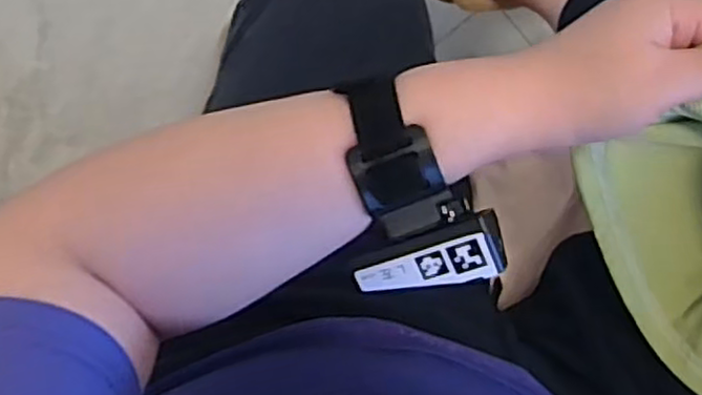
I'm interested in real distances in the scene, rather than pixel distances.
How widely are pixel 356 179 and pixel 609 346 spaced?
0.215m

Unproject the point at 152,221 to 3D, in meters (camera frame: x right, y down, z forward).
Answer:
(-0.074, 0.008, 0.312)

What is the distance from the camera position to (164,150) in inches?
12.38

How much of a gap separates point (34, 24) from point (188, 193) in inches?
34.18

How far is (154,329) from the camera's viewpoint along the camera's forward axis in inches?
12.97

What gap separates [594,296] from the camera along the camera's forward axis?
1.441 ft

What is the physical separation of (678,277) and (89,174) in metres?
0.315

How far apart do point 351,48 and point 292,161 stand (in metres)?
0.218

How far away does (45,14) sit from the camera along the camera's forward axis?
107.4cm

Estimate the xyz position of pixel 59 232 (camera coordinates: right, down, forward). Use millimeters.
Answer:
(-105, 12, 308)

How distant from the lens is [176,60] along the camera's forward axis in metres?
1.069

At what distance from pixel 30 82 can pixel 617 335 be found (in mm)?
895

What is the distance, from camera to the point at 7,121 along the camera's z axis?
106.8 centimetres

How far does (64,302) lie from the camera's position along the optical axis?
0.287 meters

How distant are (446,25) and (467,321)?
0.618 meters

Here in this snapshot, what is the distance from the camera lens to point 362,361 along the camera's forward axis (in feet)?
1.318

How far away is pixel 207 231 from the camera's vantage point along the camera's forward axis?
1.039 feet

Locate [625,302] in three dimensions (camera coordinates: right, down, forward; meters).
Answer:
(0.162, 0.063, 0.415)
